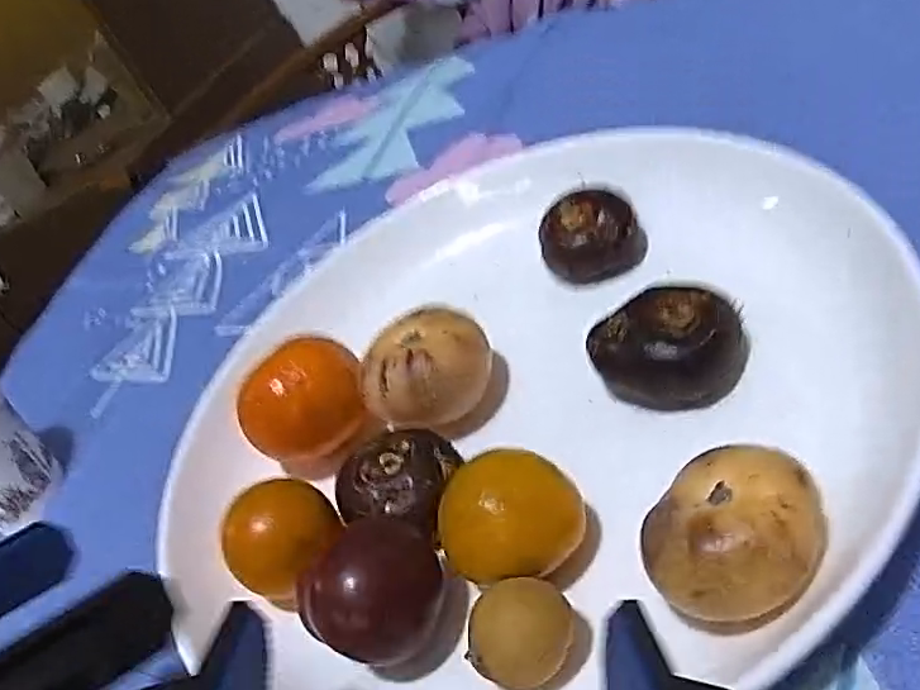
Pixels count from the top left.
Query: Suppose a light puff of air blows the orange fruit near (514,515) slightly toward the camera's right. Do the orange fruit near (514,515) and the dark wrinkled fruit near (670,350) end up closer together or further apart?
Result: closer together
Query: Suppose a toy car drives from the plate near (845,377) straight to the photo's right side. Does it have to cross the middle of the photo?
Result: no
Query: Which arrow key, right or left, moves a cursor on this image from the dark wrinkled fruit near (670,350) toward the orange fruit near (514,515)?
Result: left
